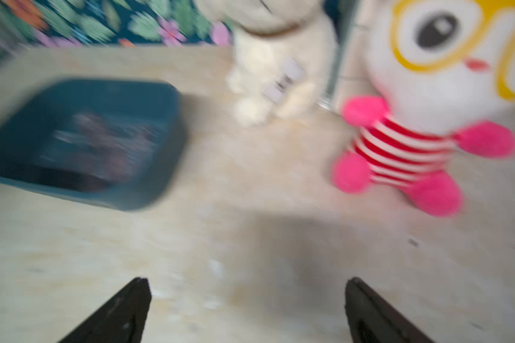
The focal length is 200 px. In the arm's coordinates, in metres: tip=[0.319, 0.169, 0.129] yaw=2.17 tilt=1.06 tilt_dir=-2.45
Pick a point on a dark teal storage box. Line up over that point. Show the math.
Dark teal storage box: at (16, 139)
Spot straight below the gripper: (263, 303)
Gap right in the image ≈ -0.368 m
Gap up in the image ≈ 0.198 m
Image right, in the arm's axes = (cos(yaw), sin(yaw)) = (cos(2.17), sin(2.17)) = (-0.564, 0.826)
Image up, in the arm's axes = (-sin(yaw), cos(yaw)) = (-0.826, -0.564)
Move = gap right × image right + gap up × image up = -0.368 × (-0.564, 0.826) + 0.198 × (-0.826, -0.564) = (0.044, -0.416) m
New position = tip + move = (0.319, 0.169) + (0.044, -0.416) = (0.363, -0.247) m
Length of the move = √(0.044² + (-0.416)²) = 0.418 m
Already lined up (within 0.02 m)? 0.418 ≥ 0.02, so no
